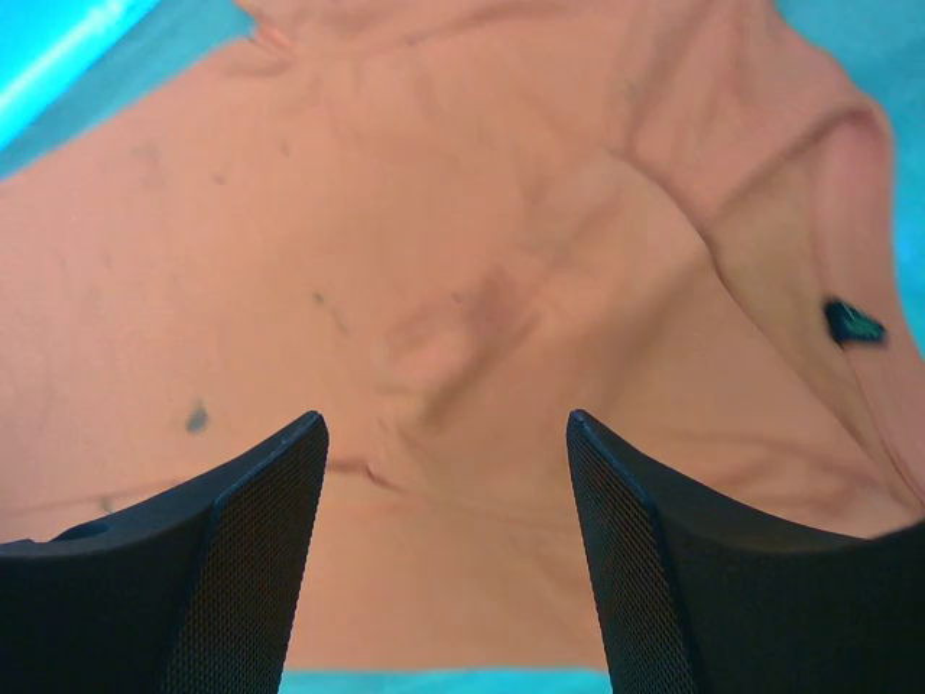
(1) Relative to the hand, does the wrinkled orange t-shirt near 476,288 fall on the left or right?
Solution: Right
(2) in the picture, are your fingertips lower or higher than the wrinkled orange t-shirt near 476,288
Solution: Lower
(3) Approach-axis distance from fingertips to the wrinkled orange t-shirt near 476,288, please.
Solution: 4.1 in
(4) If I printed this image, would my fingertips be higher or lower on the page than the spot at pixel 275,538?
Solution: Higher
